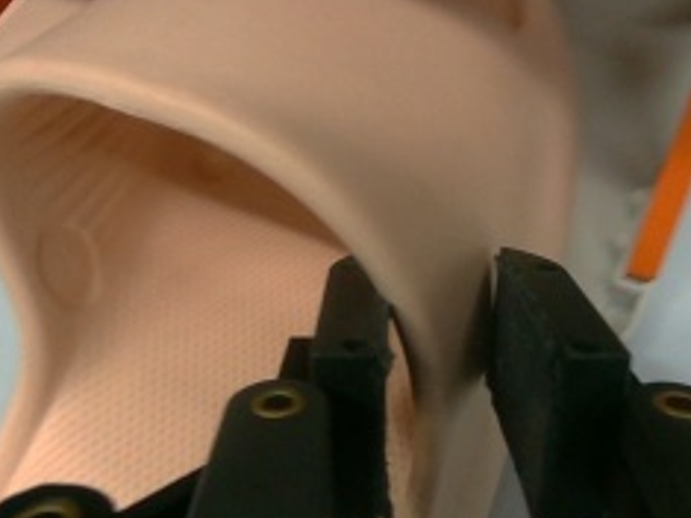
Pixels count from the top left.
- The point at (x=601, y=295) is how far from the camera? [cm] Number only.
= 15.4
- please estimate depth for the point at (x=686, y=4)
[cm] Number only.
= 20.4
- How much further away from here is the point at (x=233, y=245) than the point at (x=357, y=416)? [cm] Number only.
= 10.9
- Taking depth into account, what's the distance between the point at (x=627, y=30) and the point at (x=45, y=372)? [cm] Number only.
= 19.9
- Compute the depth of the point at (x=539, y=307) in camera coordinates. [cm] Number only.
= 8.0
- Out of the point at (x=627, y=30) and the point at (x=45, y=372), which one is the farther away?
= point at (x=627, y=30)
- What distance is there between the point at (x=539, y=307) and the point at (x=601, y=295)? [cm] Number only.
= 8.3
